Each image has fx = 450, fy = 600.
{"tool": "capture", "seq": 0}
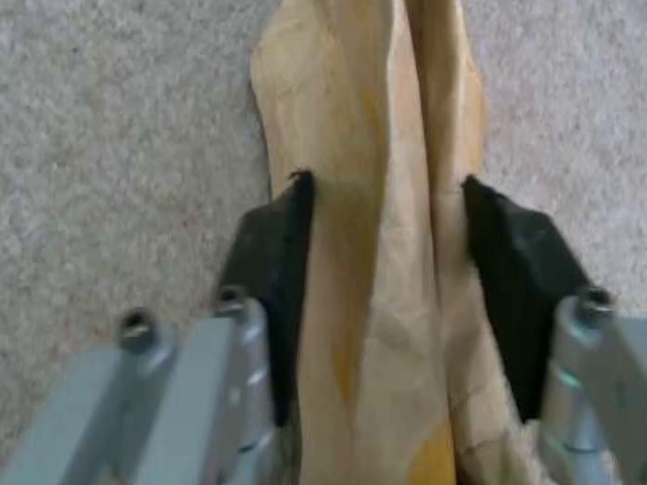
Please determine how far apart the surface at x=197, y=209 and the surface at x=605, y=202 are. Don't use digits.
nineteen centimetres
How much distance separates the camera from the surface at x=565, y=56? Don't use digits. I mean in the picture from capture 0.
twenty-one centimetres
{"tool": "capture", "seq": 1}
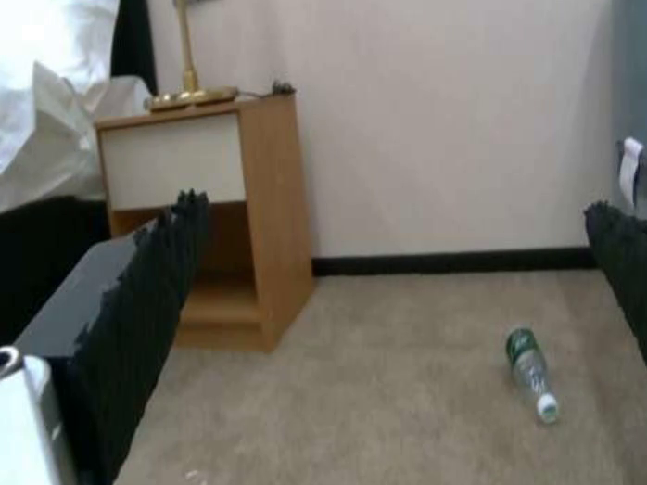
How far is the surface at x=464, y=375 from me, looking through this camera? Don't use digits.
eighty-nine centimetres
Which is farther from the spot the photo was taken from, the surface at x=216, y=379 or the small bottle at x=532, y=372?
the surface at x=216, y=379
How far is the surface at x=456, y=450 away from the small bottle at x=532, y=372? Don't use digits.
eighteen centimetres
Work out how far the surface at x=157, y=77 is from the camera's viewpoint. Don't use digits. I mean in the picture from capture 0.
fourteen centimetres
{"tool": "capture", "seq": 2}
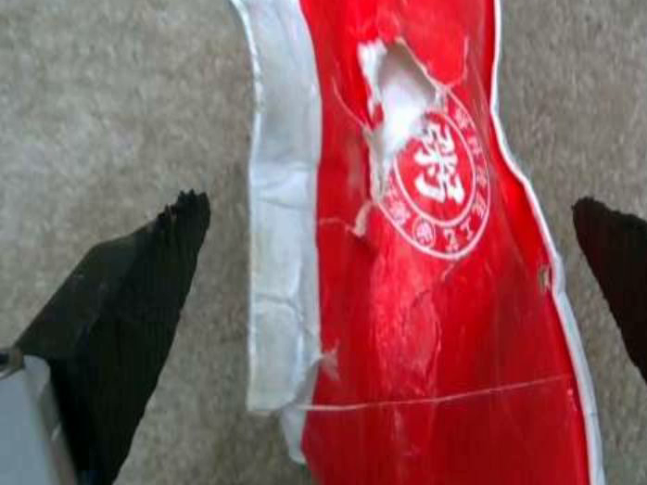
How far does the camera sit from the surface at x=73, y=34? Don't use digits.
seventeen centimetres
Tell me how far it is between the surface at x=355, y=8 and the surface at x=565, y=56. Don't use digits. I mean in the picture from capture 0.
fifteen centimetres
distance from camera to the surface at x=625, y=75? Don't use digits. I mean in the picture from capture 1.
ninety-five centimetres
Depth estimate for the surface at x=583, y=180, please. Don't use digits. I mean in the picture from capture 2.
sixteen centimetres
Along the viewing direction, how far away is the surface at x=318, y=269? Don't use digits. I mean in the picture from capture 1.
one hundred forty-one centimetres
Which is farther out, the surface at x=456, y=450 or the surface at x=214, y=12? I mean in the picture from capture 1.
the surface at x=214, y=12
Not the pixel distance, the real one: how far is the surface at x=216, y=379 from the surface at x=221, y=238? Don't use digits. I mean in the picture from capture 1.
forty-two centimetres
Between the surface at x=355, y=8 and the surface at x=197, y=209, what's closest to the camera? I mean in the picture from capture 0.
the surface at x=355, y=8
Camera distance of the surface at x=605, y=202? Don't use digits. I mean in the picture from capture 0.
twenty-one centimetres
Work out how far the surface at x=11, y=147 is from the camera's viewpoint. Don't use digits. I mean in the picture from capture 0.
thirteen centimetres
